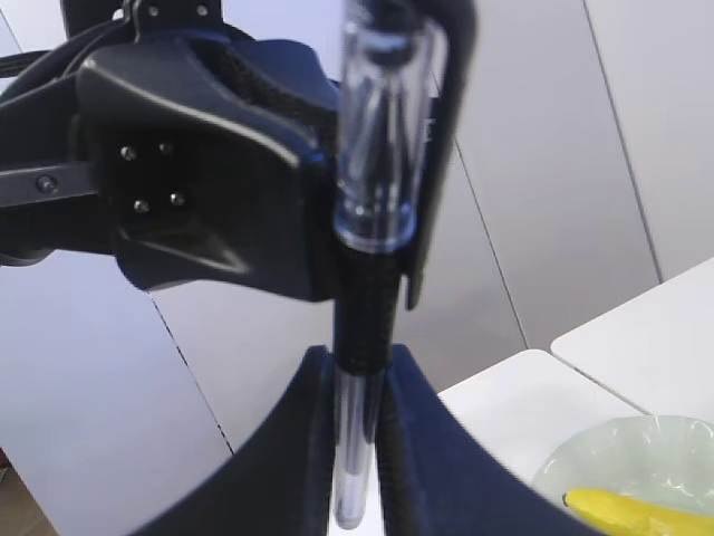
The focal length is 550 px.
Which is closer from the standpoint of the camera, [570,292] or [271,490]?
[271,490]

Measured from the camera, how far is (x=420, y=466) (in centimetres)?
7.3

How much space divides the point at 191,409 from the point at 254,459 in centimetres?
129.6

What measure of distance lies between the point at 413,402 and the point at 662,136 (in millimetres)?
1448

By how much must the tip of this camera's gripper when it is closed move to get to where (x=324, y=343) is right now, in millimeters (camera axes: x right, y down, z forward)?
(-83, 208, 1204)

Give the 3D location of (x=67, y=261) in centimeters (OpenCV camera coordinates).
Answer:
(-60.6, 3.1, 114.9)

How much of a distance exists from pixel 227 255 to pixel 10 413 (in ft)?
4.310

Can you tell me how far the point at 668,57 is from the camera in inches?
47.70

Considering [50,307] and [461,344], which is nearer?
[50,307]

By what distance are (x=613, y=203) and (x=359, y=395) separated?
151.8cm

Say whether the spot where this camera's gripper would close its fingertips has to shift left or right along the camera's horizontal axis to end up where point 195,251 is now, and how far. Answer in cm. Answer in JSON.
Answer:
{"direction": "left", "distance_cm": 3.5}

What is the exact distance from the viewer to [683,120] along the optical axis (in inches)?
48.91

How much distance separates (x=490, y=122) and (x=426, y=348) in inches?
23.27

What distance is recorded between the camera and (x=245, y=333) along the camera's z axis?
1.276 meters

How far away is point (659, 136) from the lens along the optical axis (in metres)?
1.325

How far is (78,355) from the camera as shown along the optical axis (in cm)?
118.4

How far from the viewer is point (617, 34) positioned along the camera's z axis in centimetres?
131.9

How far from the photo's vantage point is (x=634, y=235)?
1484mm

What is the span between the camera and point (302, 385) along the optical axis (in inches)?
3.79

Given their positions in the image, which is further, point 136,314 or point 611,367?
point 136,314

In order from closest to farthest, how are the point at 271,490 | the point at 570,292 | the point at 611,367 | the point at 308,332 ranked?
the point at 271,490
the point at 611,367
the point at 308,332
the point at 570,292

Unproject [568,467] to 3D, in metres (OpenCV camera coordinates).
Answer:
(0.216, 0.227, 0.568)

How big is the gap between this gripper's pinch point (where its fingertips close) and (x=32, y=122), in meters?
0.097

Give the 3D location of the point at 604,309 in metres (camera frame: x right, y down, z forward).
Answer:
(0.668, 0.171, 1.502)

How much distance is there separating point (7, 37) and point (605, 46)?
1.346 meters

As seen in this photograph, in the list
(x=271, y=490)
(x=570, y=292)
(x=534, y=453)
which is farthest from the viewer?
(x=570, y=292)

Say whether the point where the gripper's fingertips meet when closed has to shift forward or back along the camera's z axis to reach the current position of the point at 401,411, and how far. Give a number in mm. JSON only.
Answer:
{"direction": "back", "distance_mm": 33}
